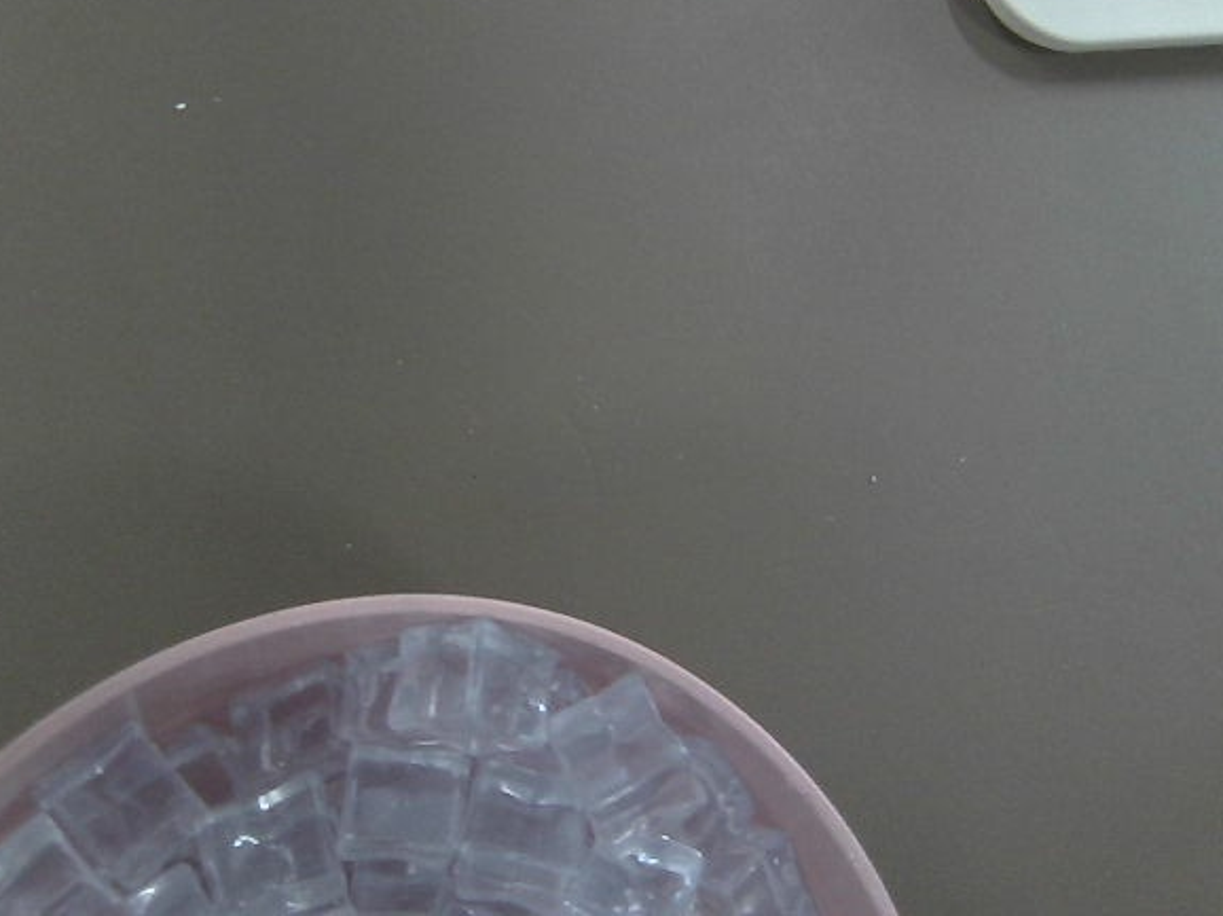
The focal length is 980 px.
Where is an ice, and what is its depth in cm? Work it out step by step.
Location: (117, 798)
Edges: (81, 756), (168, 862)
Span in the image = sqrt((168 - 81)**2 + (862 - 756)**2) = 137 px
Physical span ~ 2.7 cm
Distance = focal length * physical span / span in the image = 980 * 2.7 / 137 = 19.3 cm
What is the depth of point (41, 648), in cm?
25.5
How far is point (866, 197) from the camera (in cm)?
33.8
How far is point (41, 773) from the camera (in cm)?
19.5
